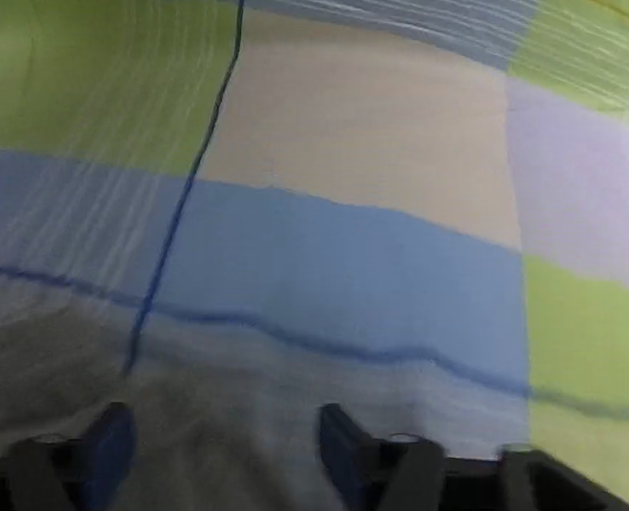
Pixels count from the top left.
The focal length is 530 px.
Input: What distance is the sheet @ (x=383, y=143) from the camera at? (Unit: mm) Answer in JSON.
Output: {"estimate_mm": 266}
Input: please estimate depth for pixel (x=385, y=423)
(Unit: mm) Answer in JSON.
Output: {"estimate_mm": 176}
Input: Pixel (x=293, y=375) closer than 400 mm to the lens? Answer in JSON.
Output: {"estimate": true}
